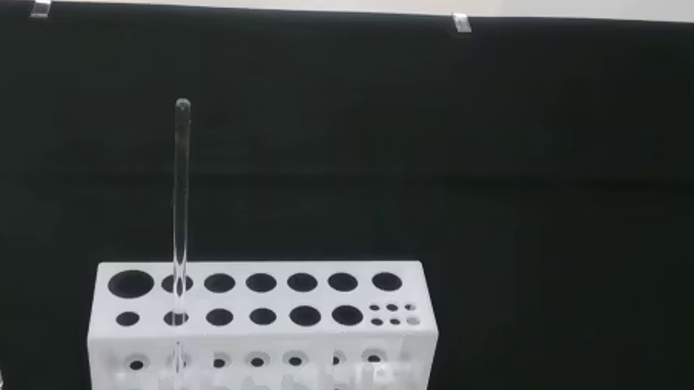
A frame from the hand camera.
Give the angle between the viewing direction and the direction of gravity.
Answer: 52°
